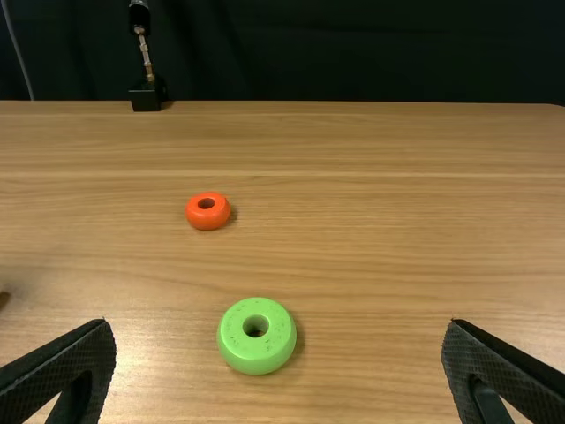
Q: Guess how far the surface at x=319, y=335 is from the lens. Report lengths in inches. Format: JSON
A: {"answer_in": 9.6}
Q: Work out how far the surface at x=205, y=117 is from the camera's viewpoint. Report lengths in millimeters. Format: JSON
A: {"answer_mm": 538}
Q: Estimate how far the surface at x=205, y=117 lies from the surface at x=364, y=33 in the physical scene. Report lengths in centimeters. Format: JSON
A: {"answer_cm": 33.1}
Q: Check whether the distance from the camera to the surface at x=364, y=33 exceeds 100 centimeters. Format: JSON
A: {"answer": false}
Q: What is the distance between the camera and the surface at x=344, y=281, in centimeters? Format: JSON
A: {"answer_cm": 28.2}
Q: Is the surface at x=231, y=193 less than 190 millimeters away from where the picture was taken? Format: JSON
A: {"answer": false}
